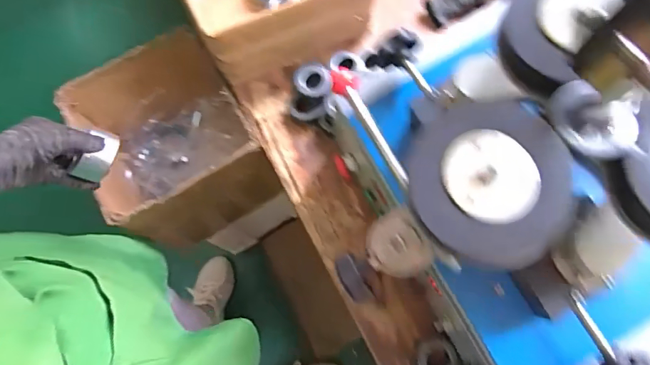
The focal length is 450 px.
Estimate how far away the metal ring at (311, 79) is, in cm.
78.7
